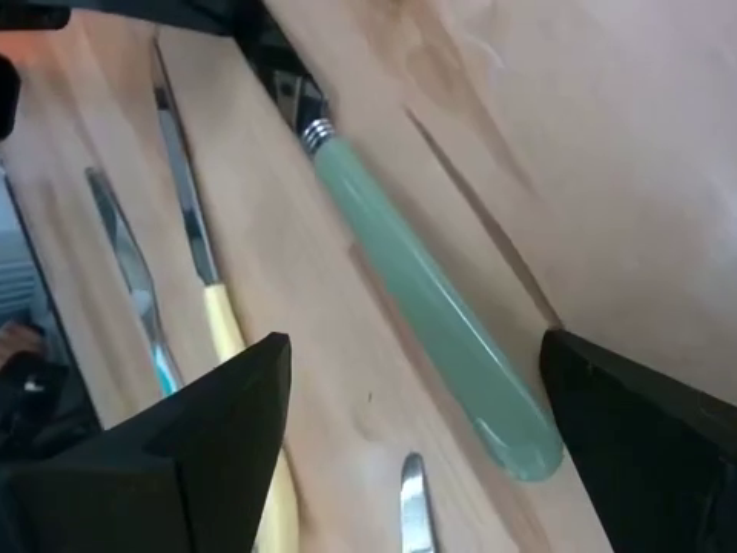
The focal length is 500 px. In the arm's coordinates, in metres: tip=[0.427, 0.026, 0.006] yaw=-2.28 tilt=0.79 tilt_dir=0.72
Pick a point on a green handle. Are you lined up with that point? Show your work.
Green handle: at (418, 309)
Where the gripper would land, going straight down: (431, 356)
Offset right in the image: about -0.004 m
Offset up in the image: about 0.010 m
Image right, in the arm's axes = (cos(yaw), sin(yaw)) = (cos(-2.28), sin(-2.28)) = (-0.651, -0.759)
Image up, in the arm's axes = (-sin(yaw), cos(yaw)) = (0.759, -0.651)
Move = offset right * image right + offset up * image up = -0.004 * (-0.651, -0.759) + 0.010 * (0.759, -0.651) = (0.010, -0.003) m
New position = tip + move = (0.427, 0.026) + (0.010, -0.003) = (0.437, 0.023) m
Length of the move = sqrt(0.010^2 + (-0.003)^2) = 0.010 m
Lined up (within 0.02 m)? 0.010 < 0.02, so yes
